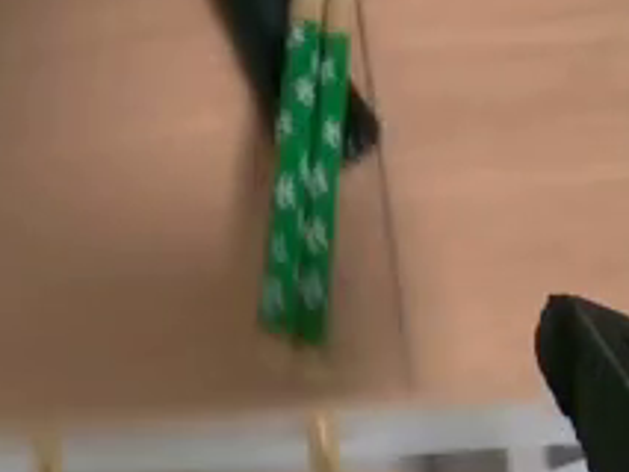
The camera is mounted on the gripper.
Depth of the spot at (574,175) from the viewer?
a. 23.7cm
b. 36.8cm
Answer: a.
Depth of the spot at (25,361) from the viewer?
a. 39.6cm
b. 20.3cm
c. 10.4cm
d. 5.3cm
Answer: b.
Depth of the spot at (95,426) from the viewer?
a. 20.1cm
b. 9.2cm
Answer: a.
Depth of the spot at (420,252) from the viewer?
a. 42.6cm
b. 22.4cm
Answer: b.
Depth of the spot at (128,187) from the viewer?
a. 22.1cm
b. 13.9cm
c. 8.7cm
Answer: a.
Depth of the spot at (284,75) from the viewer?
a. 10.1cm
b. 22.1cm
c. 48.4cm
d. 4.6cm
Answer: b.
